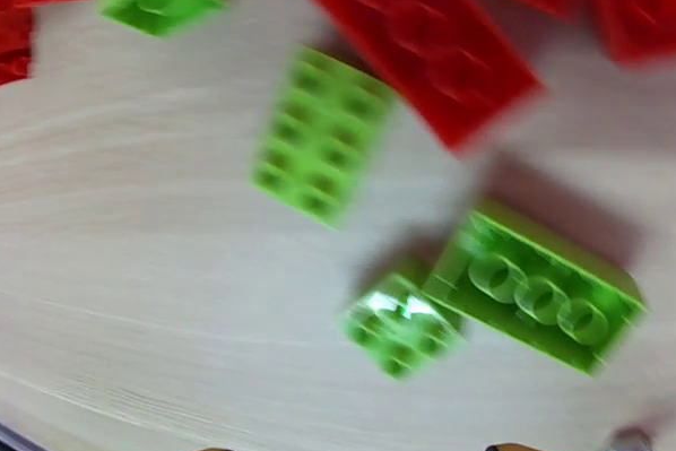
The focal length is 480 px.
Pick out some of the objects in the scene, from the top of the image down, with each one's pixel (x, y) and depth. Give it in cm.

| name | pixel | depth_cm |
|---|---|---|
| green toy brick | [330, 116] | 13.0 |
| green toy brick | [504, 270] | 13.4 |
| green toy brick | [393, 321] | 15.0 |

